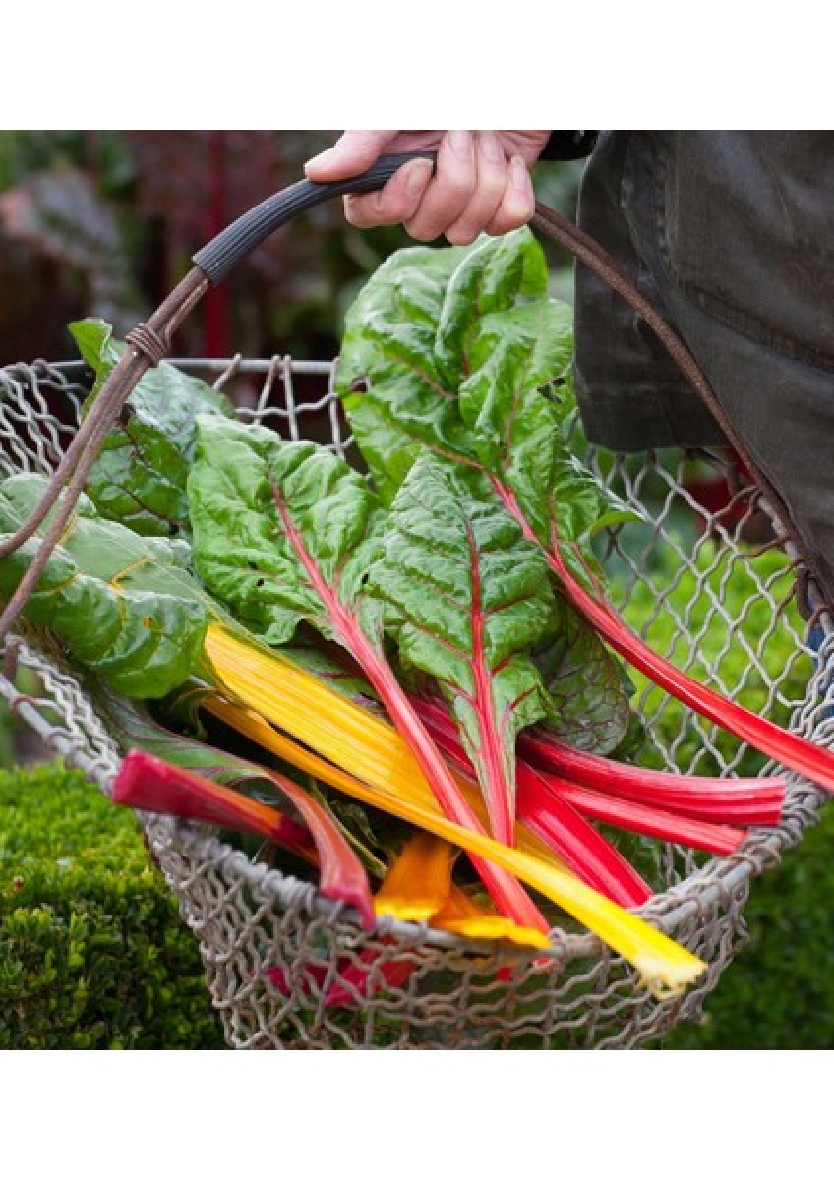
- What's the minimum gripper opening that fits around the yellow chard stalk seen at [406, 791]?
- 0.025 metres
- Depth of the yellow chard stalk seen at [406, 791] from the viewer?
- 1.160 metres
